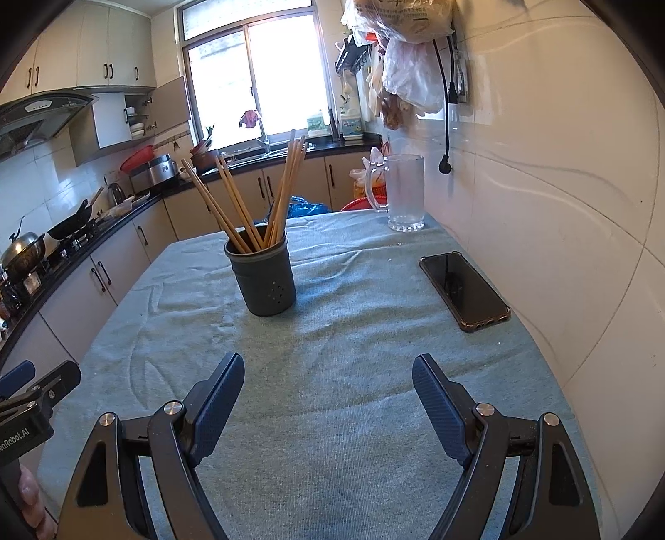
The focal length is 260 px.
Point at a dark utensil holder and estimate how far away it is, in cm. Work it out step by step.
Location: (264, 274)
Edges: (236, 280), (292, 270)
Size in the image = sqrt((292 - 236)^2 + (280 - 270)^2) = 57 px
Physical size ≈ 7.3 cm
Distance from the camera = focal length * physical size / size in the image = 260 * 7.3 / 57 = 33.3 cm
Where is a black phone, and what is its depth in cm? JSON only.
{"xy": [472, 300], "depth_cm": 30.2}
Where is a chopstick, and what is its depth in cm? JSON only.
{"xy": [225, 224], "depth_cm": 30.5}
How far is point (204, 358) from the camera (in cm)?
29.1
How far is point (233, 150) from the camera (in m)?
1.79
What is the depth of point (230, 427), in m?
0.21
